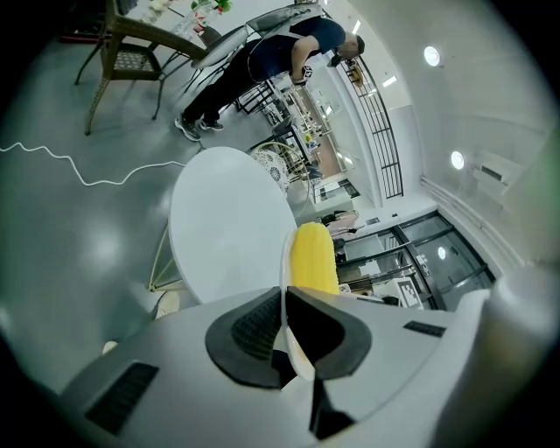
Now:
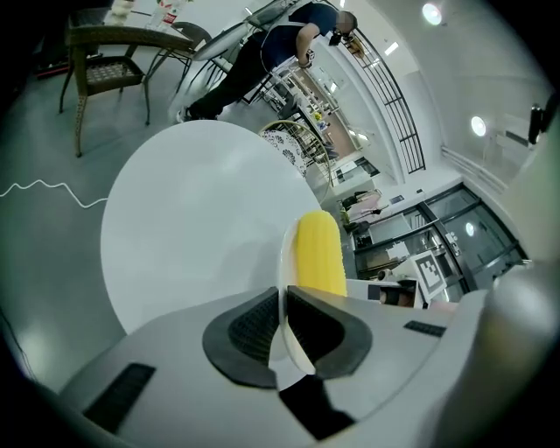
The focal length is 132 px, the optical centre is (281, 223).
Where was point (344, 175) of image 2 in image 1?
[327, 193]
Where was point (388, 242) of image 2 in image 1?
[361, 260]
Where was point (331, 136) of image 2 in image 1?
[319, 155]
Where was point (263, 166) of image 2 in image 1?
[254, 182]
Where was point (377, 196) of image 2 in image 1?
[355, 216]
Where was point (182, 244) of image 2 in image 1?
[207, 220]
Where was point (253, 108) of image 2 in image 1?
[250, 118]
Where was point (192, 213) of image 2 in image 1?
[213, 205]
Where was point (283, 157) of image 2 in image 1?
[270, 174]
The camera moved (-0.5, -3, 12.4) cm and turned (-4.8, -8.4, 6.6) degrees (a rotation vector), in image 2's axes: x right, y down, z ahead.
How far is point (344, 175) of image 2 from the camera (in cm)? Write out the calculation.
Match in image 1: (327, 193)
Lens distortion: small
With the camera's turn undone = (327, 193) rotated by (4.8, 8.4, -6.6) degrees = (347, 172)
Shift in x = 347 - 344 = 3 px, too small to triangulate
Depth by eye: about 537.5 cm
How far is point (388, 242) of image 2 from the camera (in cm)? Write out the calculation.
Match in image 1: (361, 260)
Lens distortion: too large to triangulate
Depth by eye: about 334.6 cm
